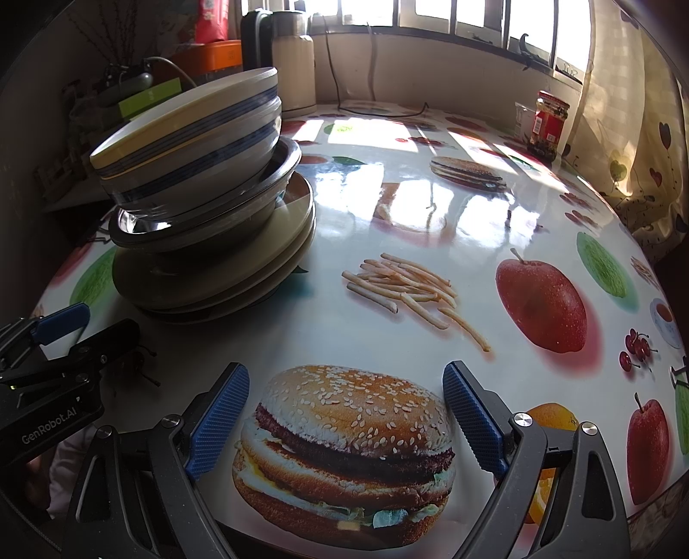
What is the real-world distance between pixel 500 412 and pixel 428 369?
0.161ft

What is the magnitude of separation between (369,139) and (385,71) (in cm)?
39.0

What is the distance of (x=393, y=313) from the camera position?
0.139 m

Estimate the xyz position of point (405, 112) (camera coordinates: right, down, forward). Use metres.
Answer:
(0.128, -0.377, 0.453)

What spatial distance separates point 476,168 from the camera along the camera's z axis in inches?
10.56

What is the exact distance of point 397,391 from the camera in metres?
0.111

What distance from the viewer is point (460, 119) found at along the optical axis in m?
0.468

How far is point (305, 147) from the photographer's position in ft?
0.968

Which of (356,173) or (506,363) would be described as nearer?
(506,363)

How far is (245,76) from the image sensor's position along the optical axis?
0.115 meters

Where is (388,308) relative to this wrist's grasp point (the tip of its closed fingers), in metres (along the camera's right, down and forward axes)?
(0.023, -0.028, 0.012)

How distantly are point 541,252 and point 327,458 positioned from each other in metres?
0.213

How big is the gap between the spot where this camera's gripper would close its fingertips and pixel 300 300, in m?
0.044

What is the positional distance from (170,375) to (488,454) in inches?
5.83

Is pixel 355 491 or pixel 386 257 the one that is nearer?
pixel 355 491

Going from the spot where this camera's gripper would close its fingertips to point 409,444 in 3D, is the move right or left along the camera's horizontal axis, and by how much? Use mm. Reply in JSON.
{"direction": "right", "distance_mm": 27}

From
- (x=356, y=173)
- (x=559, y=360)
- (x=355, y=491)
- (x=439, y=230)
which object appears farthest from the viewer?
(x=356, y=173)

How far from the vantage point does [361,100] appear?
0.542 m

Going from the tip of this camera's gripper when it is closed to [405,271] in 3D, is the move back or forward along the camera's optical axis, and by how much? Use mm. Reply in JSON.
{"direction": "forward", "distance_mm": 29}

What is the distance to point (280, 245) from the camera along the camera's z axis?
12.6cm

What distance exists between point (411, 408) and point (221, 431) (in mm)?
79

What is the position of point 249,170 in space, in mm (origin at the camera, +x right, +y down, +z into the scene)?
(-44, -57, 108)

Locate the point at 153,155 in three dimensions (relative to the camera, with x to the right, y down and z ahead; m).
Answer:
(-0.072, -0.052, 0.071)

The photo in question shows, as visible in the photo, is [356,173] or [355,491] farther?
[356,173]

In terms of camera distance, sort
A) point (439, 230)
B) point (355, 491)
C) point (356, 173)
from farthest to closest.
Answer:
point (356, 173)
point (439, 230)
point (355, 491)

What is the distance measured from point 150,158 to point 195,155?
0.75 inches

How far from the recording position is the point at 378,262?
16.3 centimetres
